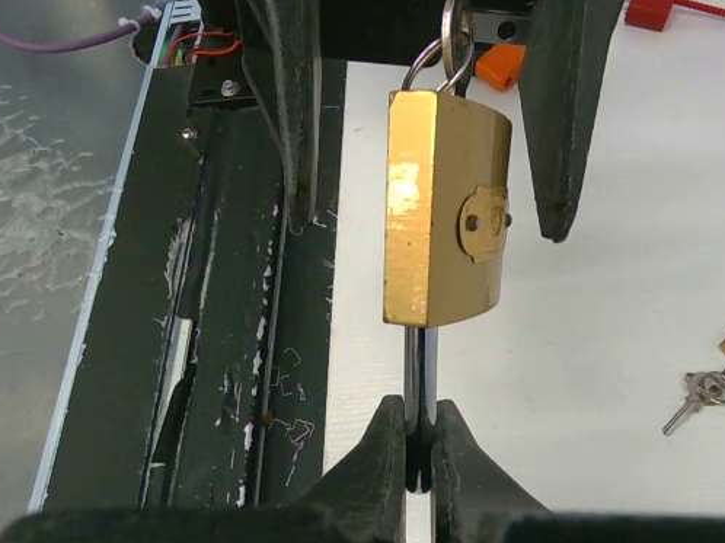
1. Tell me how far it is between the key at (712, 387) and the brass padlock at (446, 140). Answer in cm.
about 27.2cm
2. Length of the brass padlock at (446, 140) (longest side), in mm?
about 39mm
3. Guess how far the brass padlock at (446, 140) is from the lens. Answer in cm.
about 9.5cm
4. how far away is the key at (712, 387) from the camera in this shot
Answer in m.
about 0.311m
